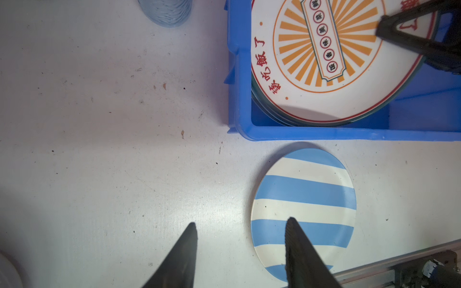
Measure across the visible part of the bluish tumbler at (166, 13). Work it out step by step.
Actual size ≈ 5.5 cm
Endpoints: (144, 13), (190, 13)
Size in the image = 190 - 144 = 46 px
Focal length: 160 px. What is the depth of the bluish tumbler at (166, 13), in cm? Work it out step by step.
Distance from the camera = focal length * actual size / size in the image = 160 * 5.5 / 46 = 19.1 cm
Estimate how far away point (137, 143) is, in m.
0.207
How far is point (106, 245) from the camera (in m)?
0.198
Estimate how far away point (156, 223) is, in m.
0.213
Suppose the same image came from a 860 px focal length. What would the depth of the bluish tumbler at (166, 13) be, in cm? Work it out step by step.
Distance from the camera = focal length * actual size / size in the image = 860 * 5.5 / 46 = 102.8 cm
